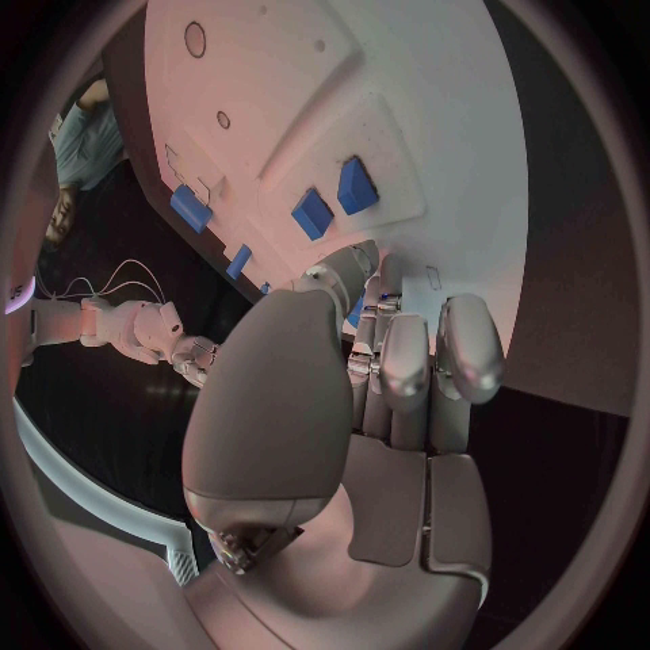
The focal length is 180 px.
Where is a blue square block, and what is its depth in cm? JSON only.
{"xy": [358, 192], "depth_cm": 7.6}
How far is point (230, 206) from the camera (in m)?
0.181
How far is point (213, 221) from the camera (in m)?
0.237
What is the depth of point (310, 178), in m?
0.096
